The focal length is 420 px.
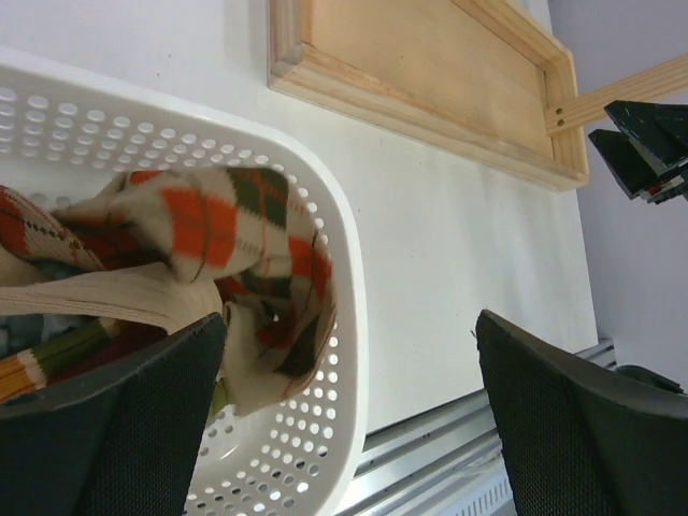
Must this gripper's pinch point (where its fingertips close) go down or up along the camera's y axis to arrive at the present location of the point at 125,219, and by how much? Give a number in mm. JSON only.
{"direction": "up", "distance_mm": 39}

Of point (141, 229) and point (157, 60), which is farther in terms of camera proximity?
point (157, 60)

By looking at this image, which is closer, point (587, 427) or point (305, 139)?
point (587, 427)

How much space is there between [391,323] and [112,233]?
0.890 ft

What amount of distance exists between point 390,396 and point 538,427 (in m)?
0.32

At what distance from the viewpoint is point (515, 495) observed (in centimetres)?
11.0

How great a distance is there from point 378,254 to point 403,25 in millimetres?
278

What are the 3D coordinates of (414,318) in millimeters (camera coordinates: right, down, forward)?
(67, 61, 442)

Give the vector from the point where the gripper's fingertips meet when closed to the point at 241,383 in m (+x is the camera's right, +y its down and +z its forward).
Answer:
(-0.065, 0.057, 0.109)

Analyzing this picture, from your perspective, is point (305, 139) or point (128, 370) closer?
point (128, 370)

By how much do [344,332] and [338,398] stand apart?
0.140ft

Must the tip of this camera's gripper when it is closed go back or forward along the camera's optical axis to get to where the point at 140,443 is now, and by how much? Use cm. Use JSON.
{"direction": "back", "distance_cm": 5.9}

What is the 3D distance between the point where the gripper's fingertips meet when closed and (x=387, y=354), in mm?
274

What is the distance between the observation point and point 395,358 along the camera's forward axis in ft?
1.36

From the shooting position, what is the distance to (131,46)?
288 millimetres

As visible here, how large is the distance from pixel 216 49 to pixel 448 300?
0.34 m

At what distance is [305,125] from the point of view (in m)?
0.38

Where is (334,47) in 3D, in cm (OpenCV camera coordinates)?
(-1.5, -20.7, 40.9)

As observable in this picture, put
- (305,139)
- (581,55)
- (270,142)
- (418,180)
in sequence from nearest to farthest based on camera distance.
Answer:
(270,142) < (305,139) < (418,180) < (581,55)

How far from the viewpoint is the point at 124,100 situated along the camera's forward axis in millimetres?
198

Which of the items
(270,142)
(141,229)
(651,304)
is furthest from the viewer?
(651,304)

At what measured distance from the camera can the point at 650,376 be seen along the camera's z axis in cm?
50.8

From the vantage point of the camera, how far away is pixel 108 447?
7.8 centimetres

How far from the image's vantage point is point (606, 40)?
0.79 metres

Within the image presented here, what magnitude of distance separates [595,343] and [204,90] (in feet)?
2.47

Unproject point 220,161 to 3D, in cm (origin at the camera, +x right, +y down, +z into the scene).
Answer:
(-7.9, -6.0, 25.5)

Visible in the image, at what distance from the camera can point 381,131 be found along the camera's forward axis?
44.6 centimetres
